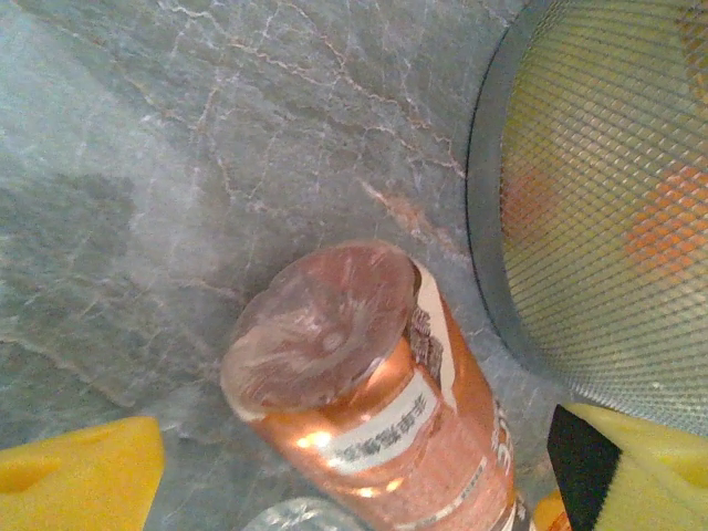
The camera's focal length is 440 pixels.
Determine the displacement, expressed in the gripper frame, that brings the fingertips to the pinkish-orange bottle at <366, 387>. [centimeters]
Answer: right: 0.2, up: 1.2 and back: 0.1
